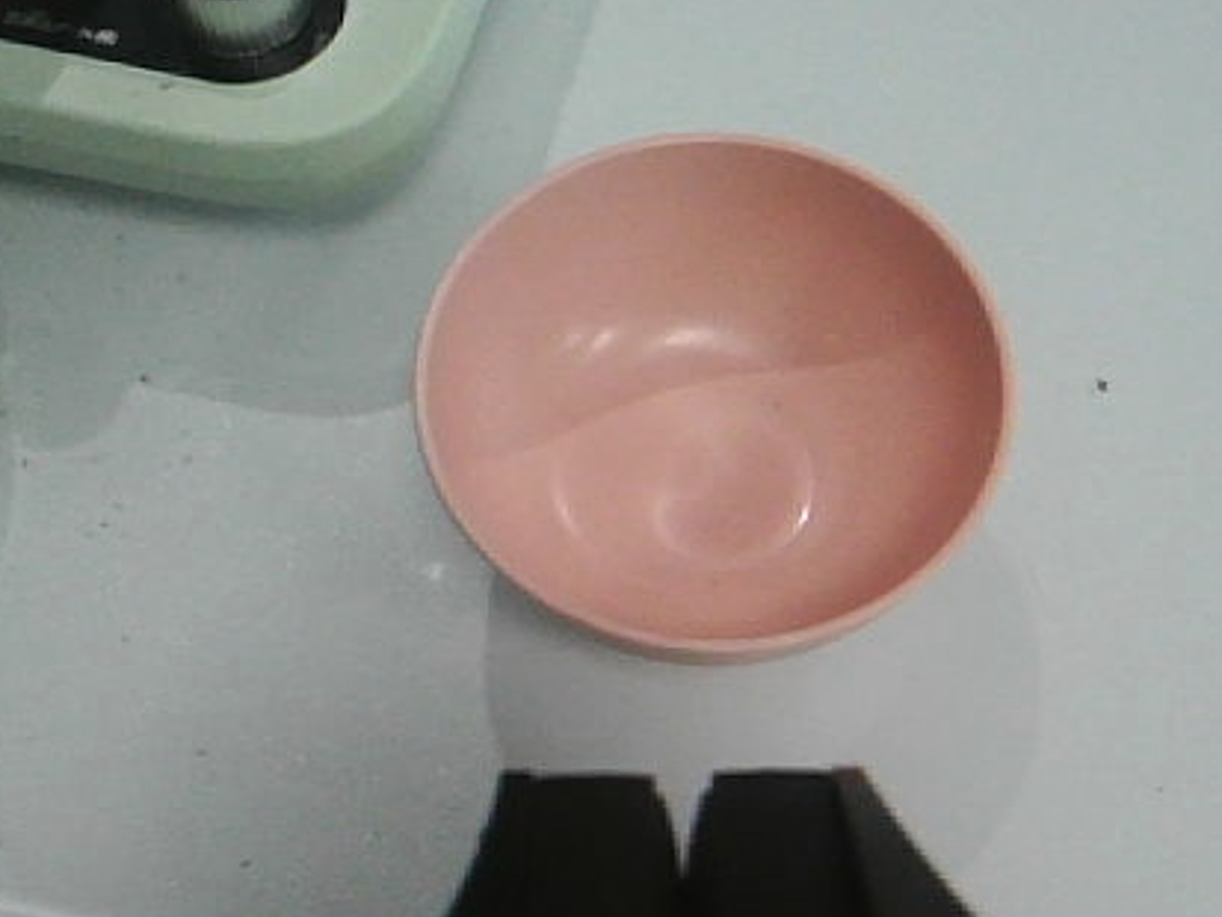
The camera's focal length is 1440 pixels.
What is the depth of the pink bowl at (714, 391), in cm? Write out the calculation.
Actual size ≈ 12.8 cm
Edges: (521, 585), (904, 202)
Size in the image = √((904 - 521)² + (585 - 202)²) = 542 px
Distance = focal length · actual size / size in the image = 1440 · 12.8 / 542 = 34.0 cm
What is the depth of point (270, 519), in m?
0.364
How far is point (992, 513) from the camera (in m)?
0.363
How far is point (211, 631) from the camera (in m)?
0.350
